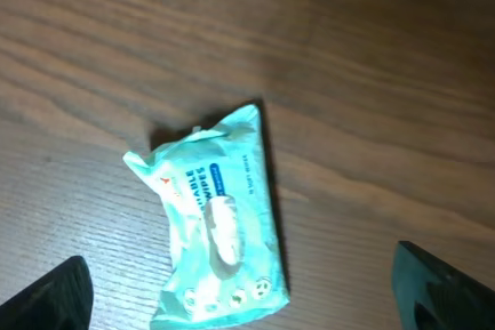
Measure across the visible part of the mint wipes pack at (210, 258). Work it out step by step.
True size ≈ 10.8 cm
Opposite edges: (190, 134), (221, 326)
Size in the image = √((221 - 190)² + (326 - 134)²) = 194 px
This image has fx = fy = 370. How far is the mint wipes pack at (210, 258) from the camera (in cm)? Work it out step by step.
Distance = focal length · true size / size in the image = 370 · 10.8 / 194 = 20.6 cm
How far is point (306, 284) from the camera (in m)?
0.233
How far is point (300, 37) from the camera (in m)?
0.217
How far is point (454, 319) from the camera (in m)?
0.069
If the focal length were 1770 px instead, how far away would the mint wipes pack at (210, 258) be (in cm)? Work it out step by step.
Distance = focal length · true size / size in the image = 1770 · 10.8 / 194 = 98.5 cm
